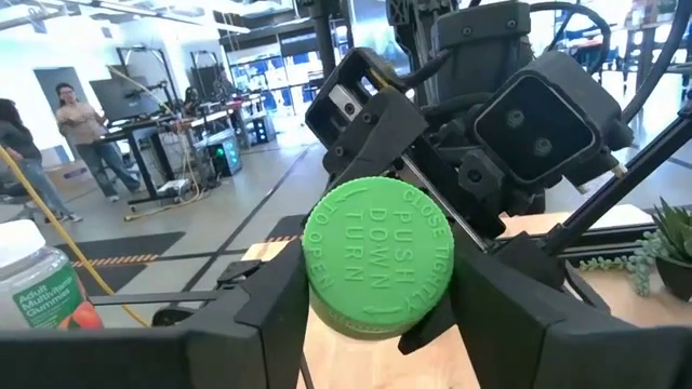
Input: Tell me the gap between the fingertips and the cap seen at x=378, y=254. Measure in cm.
Output: 0.8
